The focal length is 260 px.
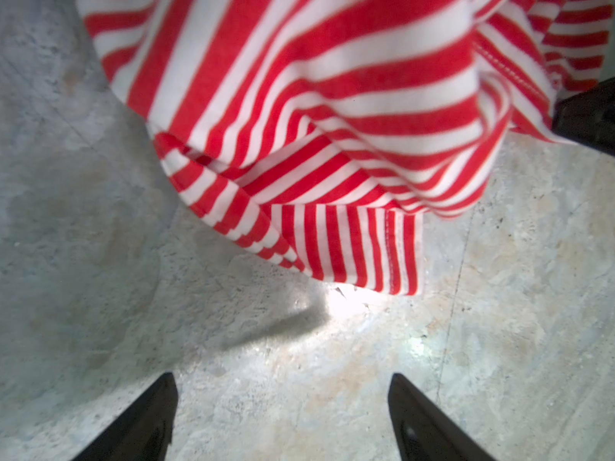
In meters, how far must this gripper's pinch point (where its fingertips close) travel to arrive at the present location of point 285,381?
0.03

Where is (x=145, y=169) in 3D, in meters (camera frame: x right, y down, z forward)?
(-0.057, -0.020, 0.087)

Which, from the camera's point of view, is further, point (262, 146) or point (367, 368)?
point (367, 368)

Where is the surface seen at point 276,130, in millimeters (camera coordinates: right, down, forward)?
(-10, -29, 79)

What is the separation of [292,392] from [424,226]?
0.10 meters

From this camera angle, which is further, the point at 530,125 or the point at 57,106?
the point at 530,125

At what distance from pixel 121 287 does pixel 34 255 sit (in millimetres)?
29

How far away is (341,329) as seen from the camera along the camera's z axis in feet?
0.41

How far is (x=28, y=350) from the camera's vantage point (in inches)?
3.22

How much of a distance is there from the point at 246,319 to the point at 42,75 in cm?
10.4

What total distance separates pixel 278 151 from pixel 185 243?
0.05m

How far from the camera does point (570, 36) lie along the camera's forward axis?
0.14 meters

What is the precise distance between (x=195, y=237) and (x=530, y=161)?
17.2cm

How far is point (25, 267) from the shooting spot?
7.8 cm

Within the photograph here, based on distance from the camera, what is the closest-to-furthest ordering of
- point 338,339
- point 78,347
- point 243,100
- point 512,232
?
point 243,100, point 78,347, point 338,339, point 512,232

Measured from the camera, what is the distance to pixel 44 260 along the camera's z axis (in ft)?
0.26

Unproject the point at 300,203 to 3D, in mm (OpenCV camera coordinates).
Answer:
(-3, -10, 101)

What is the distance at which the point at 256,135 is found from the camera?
7.5 centimetres

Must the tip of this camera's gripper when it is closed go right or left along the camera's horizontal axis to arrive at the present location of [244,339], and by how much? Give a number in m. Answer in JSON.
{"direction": "left", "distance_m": 0.018}

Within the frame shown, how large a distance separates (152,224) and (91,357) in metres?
0.05

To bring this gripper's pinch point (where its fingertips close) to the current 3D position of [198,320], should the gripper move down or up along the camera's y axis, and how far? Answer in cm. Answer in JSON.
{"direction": "up", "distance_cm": 1.8}

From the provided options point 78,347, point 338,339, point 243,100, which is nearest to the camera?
point 243,100

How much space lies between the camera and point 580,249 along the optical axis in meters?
0.17

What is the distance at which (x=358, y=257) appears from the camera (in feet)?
0.37

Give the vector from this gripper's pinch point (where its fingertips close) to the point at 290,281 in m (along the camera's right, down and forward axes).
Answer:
(0.002, -0.032, 0.020)

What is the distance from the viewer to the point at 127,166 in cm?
8.5
